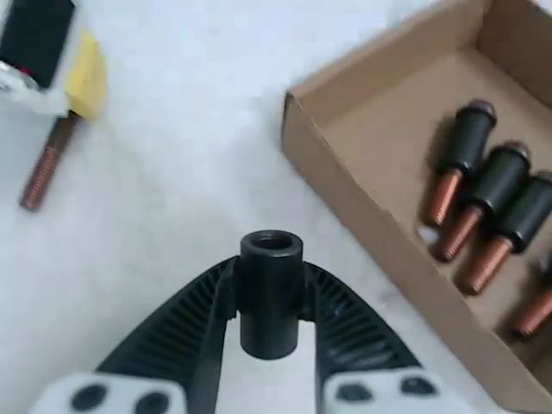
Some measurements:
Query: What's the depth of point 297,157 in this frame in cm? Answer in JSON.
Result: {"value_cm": 20.8}
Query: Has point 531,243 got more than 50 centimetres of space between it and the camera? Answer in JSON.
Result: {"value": false}
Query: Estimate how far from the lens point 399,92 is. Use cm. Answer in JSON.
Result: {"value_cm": 24.7}
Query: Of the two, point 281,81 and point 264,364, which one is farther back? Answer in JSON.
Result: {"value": "point 281,81"}
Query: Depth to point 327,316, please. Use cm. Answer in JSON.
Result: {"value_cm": 10.1}
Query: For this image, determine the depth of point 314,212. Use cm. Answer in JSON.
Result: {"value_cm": 20.8}
